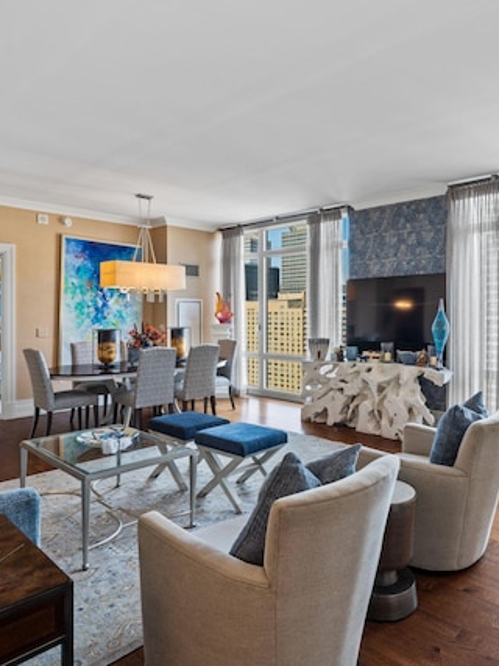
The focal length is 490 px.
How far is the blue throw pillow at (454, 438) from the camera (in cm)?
255.9
